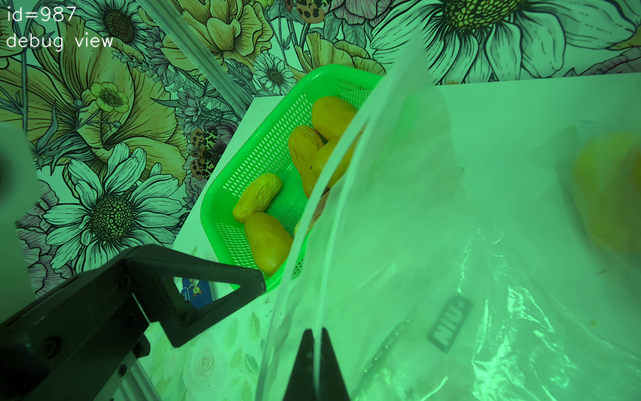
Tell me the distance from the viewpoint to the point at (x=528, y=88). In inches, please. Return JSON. {"estimate_in": 13.3}
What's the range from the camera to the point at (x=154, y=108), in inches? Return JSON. {"estimate_in": 21.5}
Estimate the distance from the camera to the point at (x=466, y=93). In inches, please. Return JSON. {"estimate_in": 14.9}
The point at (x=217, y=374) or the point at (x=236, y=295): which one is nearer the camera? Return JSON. {"estimate": "point at (x=236, y=295)"}
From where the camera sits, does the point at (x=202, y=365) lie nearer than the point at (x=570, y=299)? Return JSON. {"estimate": false}
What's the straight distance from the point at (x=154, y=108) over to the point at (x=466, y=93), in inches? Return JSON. {"estimate_in": 26.5}
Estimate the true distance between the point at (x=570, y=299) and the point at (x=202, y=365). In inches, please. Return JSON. {"estimate_in": 20.7}
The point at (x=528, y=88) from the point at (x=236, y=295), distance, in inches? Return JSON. {"estimate_in": 18.7}
